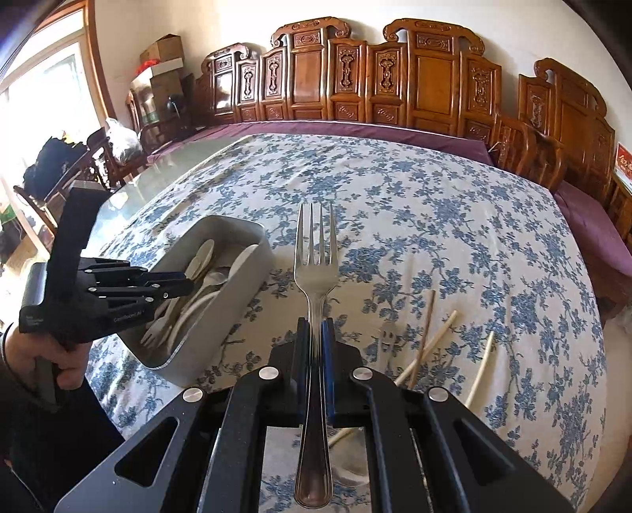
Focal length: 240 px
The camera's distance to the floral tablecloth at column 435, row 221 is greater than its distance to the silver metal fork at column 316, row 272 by 19.3 cm.
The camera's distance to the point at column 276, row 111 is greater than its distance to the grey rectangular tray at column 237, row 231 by 98.2 cm.
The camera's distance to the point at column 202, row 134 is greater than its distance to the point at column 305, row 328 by 129.7 cm.
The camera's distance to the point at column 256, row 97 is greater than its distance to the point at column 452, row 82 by 52.7 cm.
